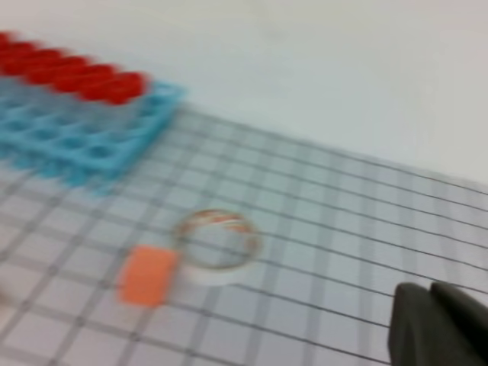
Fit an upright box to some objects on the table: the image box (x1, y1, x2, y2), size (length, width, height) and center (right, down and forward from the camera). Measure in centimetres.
1. orange block: [119, 246, 178, 307], [4.2, 3.6, 3.8], [-8.3, 8.4, 40.2] cm

